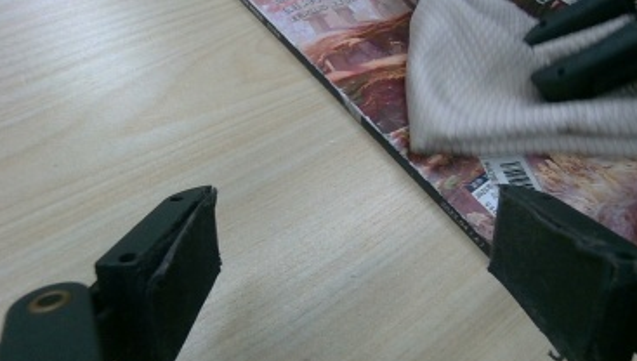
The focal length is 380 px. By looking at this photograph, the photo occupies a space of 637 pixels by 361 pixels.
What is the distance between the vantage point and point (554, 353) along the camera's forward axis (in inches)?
4.60

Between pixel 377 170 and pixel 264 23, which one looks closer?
pixel 377 170

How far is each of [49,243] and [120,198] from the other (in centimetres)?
2.6

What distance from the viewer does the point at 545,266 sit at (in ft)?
0.237

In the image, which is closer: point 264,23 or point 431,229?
point 431,229

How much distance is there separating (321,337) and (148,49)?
0.507 ft

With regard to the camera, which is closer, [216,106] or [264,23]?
[216,106]

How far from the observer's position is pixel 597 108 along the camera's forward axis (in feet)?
0.467

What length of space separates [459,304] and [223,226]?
0.282ft

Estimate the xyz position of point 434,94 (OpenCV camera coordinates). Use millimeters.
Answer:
(48, -36, 154)

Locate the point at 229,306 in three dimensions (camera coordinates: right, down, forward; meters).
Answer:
(-0.029, 0.041, 0.122)

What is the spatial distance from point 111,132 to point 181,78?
39 millimetres

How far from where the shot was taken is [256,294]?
0.125 meters

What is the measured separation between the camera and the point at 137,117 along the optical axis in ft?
0.529

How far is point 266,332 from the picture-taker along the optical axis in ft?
0.390

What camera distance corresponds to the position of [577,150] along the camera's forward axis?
15.0 cm

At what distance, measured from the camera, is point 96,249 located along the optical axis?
0.131 metres
